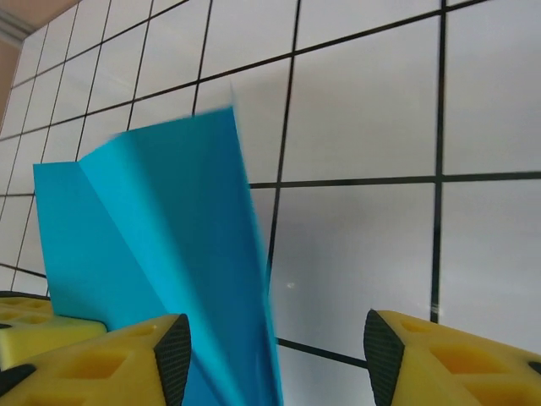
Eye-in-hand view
Say the depth of the spot at (x=390, y=293). [inches] 6.9 inches
So how far away from us is the spot at (x=515, y=334) in this picture in inches? 5.7 inches
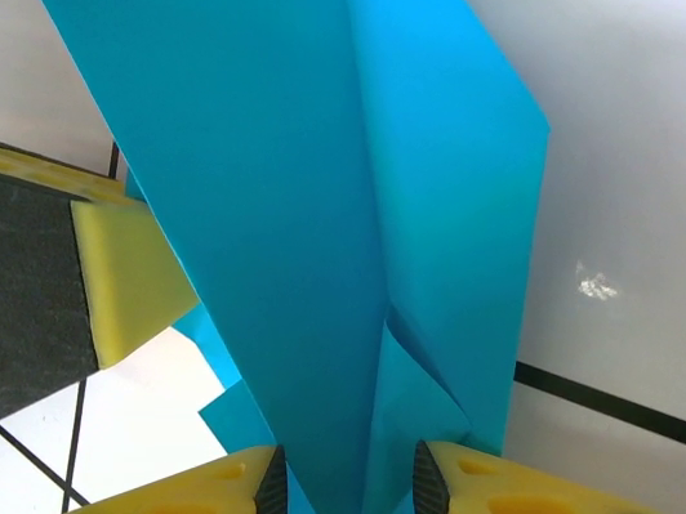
Say the depth of the spot at (x=249, y=226). [inches] 3.6 inches
So how far away from us is the spot at (x=667, y=450) in this picture in inches? 3.4 inches
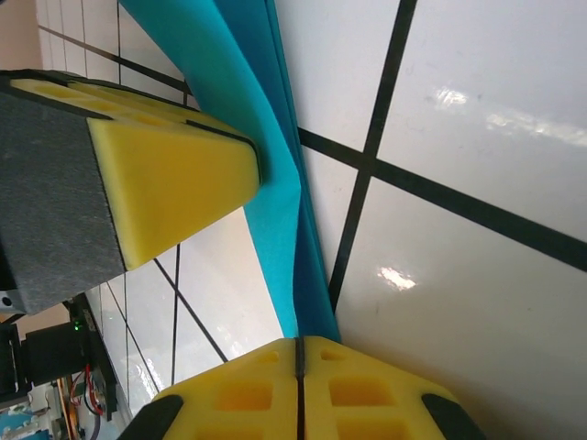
Say the depth of the spot at (x=529, y=37). [inches] 2.1 inches
So how far away from us is the spot at (x=163, y=246) in this picture in inches? 3.5 inches
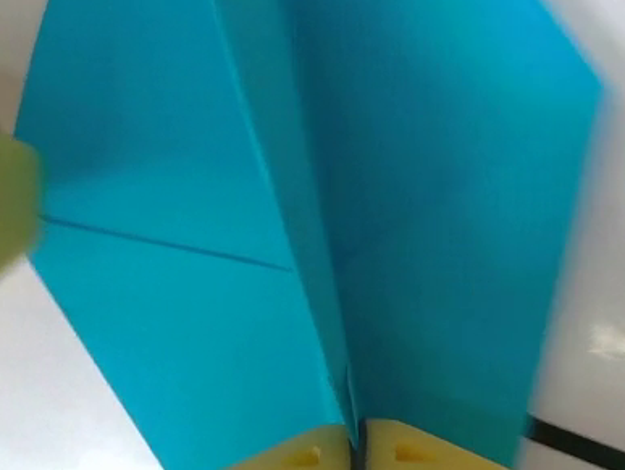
Say the depth of the spot at (x=92, y=339). [inches] 5.0 inches
So how far away from us is the spot at (x=302, y=411) in this picture in inches? 4.5 inches
